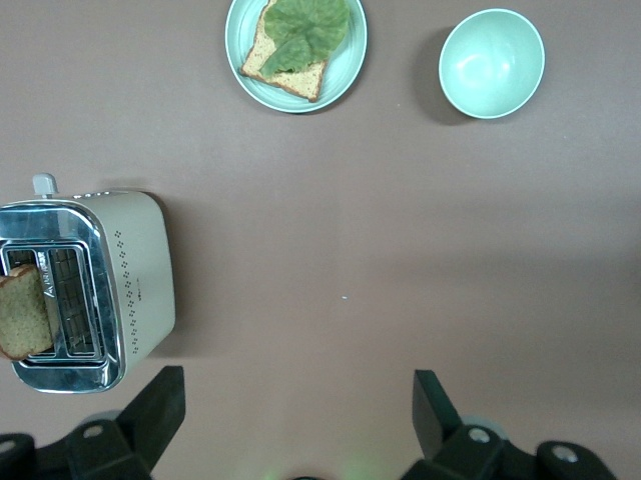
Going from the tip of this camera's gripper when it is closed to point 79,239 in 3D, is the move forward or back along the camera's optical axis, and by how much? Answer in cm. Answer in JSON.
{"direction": "forward", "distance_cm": 28.8}

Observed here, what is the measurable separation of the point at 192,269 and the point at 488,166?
19.43 inches

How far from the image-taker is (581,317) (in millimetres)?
622

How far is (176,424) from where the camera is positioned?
0.145m

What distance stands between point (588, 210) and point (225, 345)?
620 mm

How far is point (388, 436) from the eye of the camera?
2.246 ft

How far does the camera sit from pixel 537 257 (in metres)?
0.606

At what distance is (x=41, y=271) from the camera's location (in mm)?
461

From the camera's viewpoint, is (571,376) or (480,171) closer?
(480,171)

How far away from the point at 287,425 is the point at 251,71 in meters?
0.589

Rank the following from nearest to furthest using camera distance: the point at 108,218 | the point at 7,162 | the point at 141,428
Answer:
1. the point at 141,428
2. the point at 108,218
3. the point at 7,162

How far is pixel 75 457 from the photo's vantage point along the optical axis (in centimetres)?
9.4

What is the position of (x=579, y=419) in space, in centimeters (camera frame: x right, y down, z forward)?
(43.7, 30.0, 65.8)

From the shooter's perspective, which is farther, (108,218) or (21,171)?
(21,171)

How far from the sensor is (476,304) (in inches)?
24.67

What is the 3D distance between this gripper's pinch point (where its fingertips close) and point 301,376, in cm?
53.3

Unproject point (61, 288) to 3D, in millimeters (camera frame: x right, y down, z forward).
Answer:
(-325, 55, 478)

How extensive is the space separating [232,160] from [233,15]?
201 mm

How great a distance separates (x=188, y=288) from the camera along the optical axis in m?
0.648

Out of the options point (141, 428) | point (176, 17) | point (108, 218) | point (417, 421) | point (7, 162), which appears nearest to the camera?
point (141, 428)

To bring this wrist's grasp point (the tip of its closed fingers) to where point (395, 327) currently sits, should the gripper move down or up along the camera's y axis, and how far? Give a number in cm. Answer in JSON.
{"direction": "down", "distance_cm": 7.6}

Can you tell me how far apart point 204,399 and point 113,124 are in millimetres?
486

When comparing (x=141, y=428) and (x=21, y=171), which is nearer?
(x=141, y=428)

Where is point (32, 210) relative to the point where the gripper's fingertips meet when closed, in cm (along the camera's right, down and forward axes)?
(-33.0, -10.2, 28.5)

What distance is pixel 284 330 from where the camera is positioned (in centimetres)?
65.4

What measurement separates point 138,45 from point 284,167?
281 millimetres

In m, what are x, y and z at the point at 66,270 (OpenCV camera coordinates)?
(-0.320, 0.033, 0.479)
